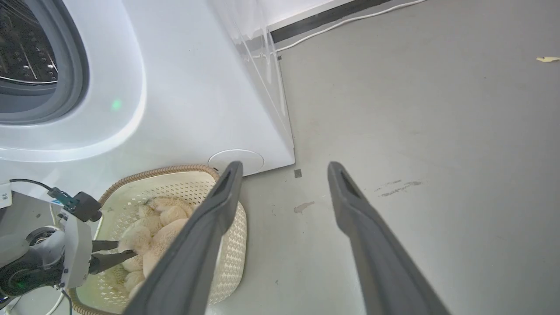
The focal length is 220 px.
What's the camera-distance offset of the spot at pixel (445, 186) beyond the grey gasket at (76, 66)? roughly 13.7 cm
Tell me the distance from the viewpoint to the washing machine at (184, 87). roughly 27.3 cm
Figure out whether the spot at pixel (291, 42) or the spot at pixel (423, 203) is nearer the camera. the spot at pixel (423, 203)
